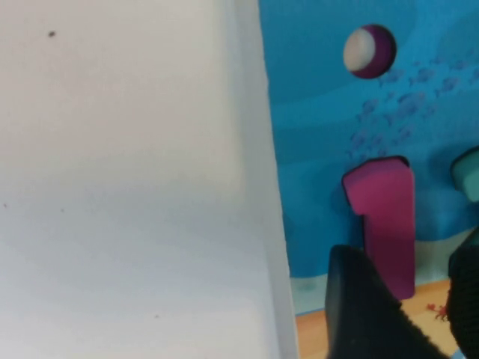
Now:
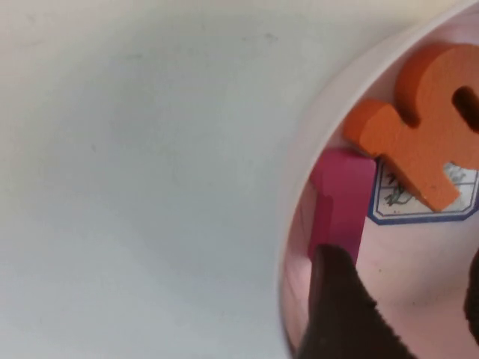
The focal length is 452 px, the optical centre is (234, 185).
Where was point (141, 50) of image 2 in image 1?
out of view
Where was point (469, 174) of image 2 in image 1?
out of view
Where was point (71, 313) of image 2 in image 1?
out of view
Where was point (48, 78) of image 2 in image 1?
out of view
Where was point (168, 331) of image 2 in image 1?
out of view
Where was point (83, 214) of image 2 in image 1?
out of view
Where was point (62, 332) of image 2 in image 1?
out of view
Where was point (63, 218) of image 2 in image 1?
out of view
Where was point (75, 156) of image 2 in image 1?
out of view
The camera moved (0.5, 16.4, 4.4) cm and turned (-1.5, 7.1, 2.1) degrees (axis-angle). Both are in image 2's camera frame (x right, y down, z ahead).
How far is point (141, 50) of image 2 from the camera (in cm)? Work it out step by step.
Match in image 1: out of view, so can't triangulate
Depth by eye ~ 11.7 cm
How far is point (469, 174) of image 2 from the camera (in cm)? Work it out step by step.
Match in image 1: out of view, so can't triangulate
Depth by eye ~ 14.3 cm
